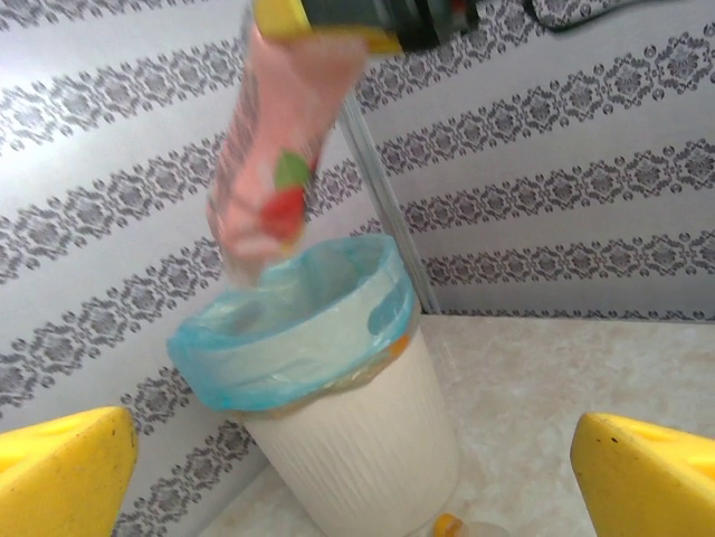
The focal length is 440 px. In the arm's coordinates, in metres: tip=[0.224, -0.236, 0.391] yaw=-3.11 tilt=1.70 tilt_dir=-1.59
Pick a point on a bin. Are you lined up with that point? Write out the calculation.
Bin: pixel (358, 431)
Spot straight below the gripper: below the image
Error right in the image ~ -0.081 m
Error up in the image ~ 0.293 m
Image right, in the arm's axes = (cos(yaw), sin(yaw)) = (cos(-3.11), sin(-3.11)) = (-1.000, -0.032)
Image up, in the arm's axes = (-sin(yaw), cos(yaw)) = (0.032, -1.000)
Move = error right * image right + error up * image up = -0.081 * (-1.000, -0.032) + 0.293 * (0.032, -1.000) = (0.090, -0.290) m
Goal = tip + move = (0.224, -0.236) + (0.090, -0.290) = (0.314, -0.526) m
Length of the move = sqrt(0.090**2 + (-0.290)**2) = 0.304 m
Lined up (within 0.02 m)? 0.304 >= 0.02, so no
